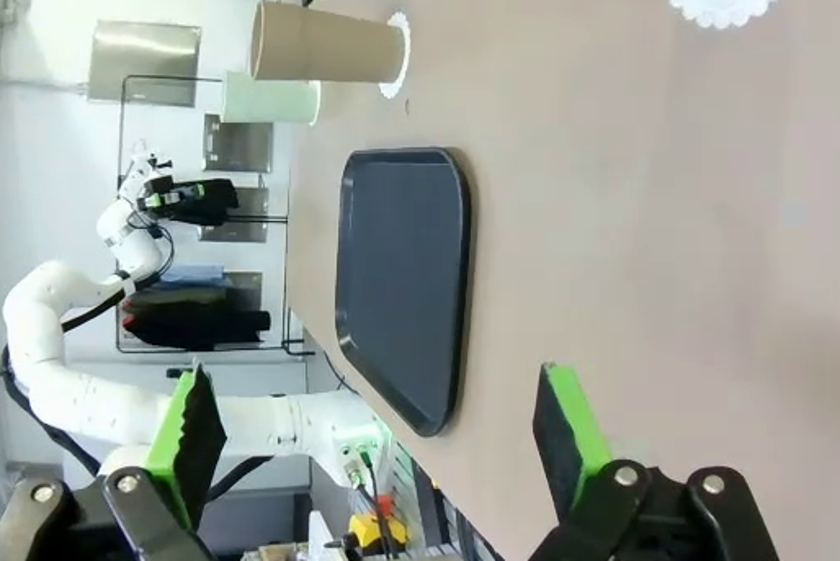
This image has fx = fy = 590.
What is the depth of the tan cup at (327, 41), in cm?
62.5
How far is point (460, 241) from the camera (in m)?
0.475
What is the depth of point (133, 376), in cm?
404.7
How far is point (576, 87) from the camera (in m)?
0.353
